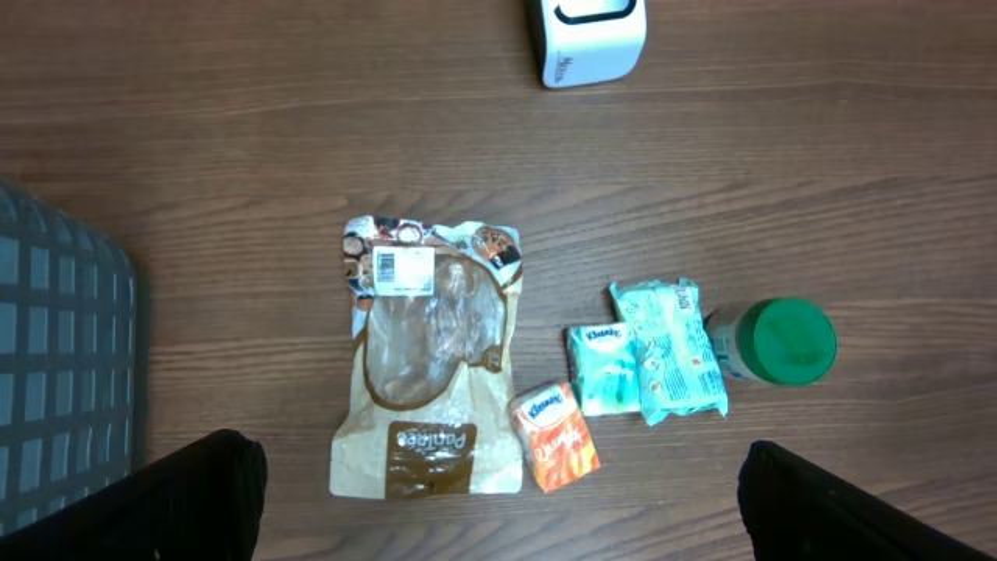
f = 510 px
### Would someone be mistaken to describe the brown snack bag at [424, 441] as smaller than the snack packet at [549, 421]?
Yes

### Which would hide a smaller part of the camera image when carried close to the lens, the snack packet at [549, 421] or the brown snack bag at [424, 441]?
The snack packet

### Does a band rising from the image's bottom edge touch the white barcode scanner at [589, 31] before it touches the snack packet at [549, 421]?
No

